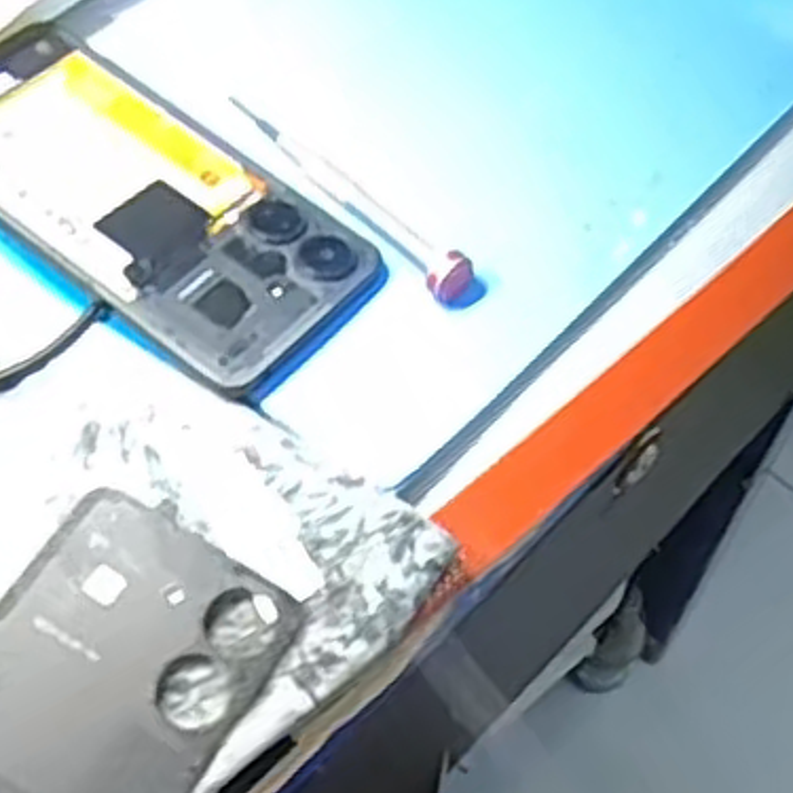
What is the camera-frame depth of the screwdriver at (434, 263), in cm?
43.4
